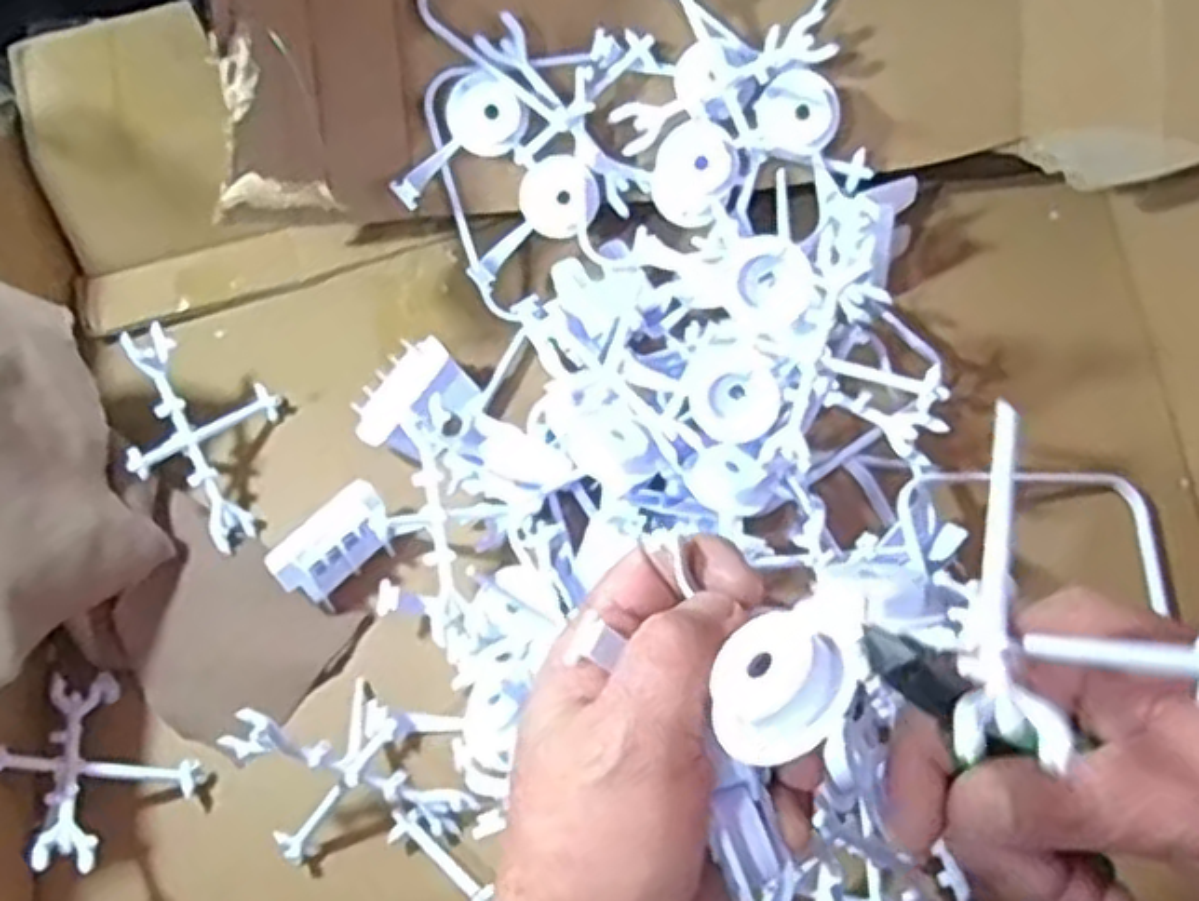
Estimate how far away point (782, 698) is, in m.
0.259
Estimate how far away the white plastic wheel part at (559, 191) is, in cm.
58.1
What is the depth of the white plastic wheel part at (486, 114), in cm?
56.2
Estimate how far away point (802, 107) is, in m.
0.557
